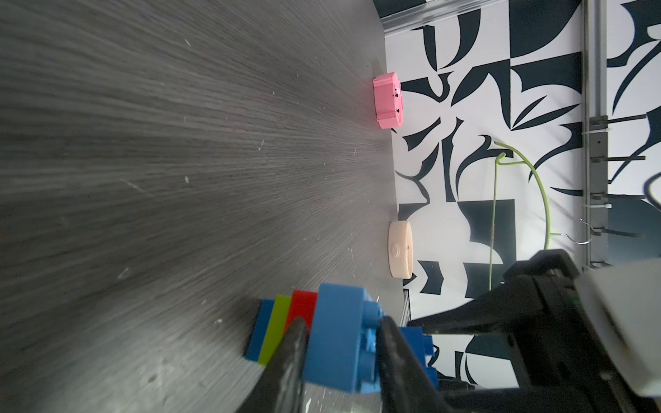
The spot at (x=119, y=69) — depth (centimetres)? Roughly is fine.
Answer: 9
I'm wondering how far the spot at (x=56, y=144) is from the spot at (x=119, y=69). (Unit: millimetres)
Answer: 34
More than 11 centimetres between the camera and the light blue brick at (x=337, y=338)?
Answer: no
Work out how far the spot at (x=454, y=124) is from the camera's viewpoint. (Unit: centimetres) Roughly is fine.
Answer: 63
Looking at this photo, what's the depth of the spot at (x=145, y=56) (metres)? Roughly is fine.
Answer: 0.10
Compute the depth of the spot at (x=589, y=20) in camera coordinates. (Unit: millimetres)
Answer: 475
